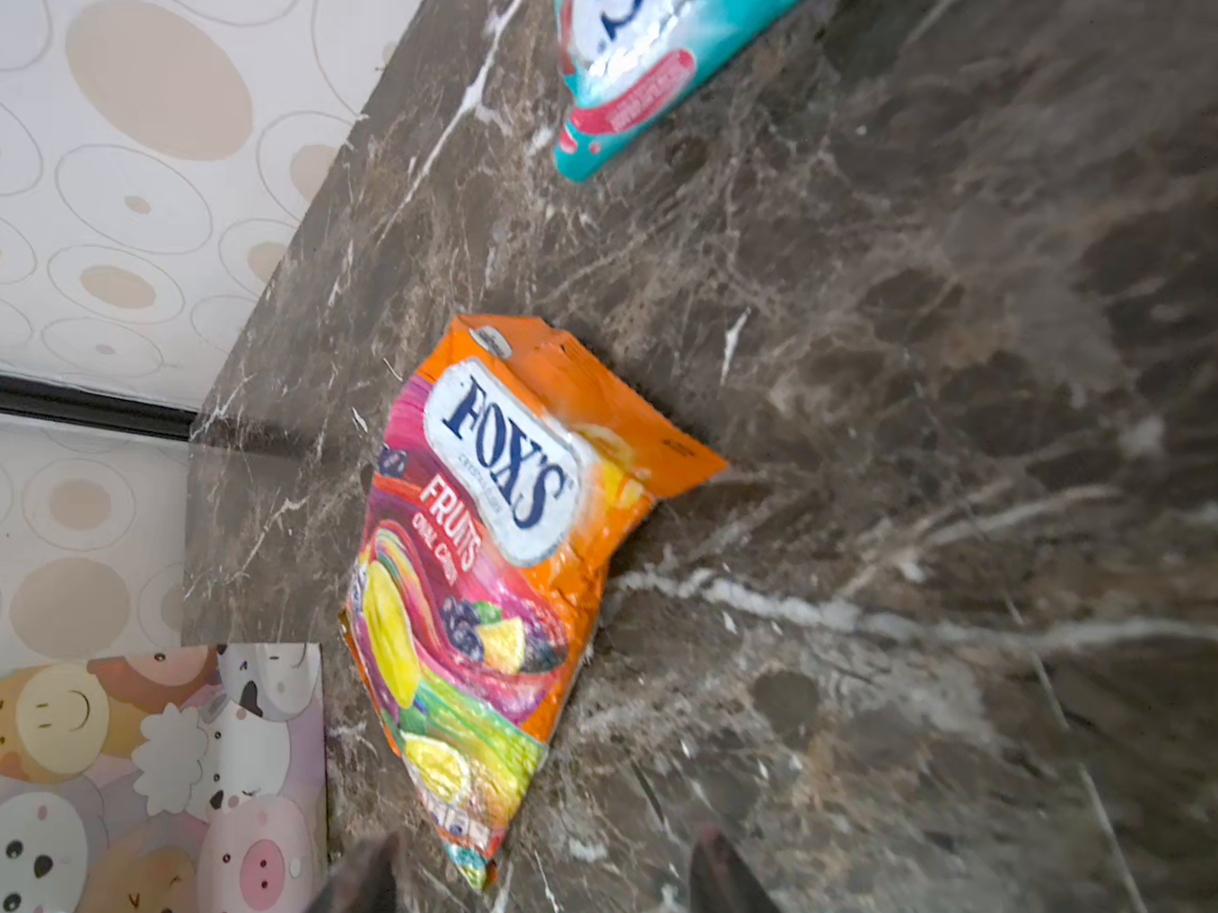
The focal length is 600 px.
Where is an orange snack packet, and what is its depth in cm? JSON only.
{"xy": [532, 456], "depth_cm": 17.6}
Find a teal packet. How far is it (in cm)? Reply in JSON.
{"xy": [645, 41], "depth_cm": 14.6}
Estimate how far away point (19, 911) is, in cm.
21.1
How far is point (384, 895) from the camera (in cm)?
9.0
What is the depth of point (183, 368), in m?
0.685
